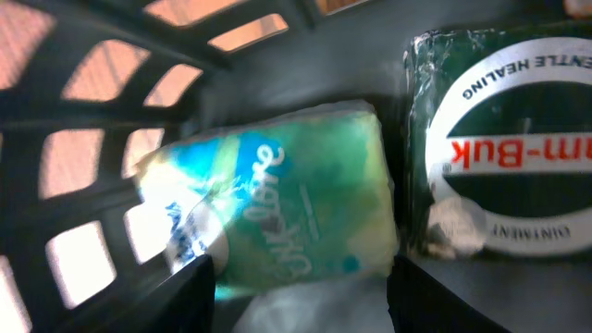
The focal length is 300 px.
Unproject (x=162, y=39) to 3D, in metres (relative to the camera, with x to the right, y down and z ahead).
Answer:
(-0.032, -0.030, 0.071)

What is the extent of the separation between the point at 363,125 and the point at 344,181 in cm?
1.7

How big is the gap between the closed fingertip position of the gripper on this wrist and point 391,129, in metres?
0.06

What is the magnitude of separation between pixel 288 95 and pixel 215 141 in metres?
0.03

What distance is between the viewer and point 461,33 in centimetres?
7.5

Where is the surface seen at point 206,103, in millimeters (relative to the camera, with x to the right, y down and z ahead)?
(-33, -23, 109)

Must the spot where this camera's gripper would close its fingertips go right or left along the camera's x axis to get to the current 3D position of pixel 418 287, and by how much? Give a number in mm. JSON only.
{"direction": "right", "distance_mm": 30}

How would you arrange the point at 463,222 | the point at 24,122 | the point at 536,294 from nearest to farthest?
1. the point at 24,122
2. the point at 463,222
3. the point at 536,294

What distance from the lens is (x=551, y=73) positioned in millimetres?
73

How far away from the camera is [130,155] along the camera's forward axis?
0.09 metres

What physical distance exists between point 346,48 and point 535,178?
0.07m

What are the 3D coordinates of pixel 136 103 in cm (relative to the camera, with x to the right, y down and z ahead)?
(-4.6, -1.8, 8.6)

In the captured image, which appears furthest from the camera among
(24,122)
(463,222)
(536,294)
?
(536,294)

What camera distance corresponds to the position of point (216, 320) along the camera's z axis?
0.435ft

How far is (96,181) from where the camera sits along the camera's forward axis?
0.282ft

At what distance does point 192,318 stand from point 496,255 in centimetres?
8.5

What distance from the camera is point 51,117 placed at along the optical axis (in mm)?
67

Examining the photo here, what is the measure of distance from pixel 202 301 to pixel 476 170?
0.274 feet

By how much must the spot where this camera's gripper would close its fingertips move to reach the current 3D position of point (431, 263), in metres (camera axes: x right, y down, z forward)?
(0.050, 0.002, 0.015)

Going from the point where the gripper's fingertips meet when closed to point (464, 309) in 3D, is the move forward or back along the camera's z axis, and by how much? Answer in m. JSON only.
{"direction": "back", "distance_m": 0.034}

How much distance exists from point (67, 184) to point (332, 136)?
0.07 metres

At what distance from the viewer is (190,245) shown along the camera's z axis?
3.79 inches

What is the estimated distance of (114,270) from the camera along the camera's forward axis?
0.297 feet

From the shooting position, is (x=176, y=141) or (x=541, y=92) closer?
(x=541, y=92)

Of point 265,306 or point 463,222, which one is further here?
point 265,306

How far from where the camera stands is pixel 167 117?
101 millimetres

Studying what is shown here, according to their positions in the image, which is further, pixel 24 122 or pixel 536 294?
pixel 536 294
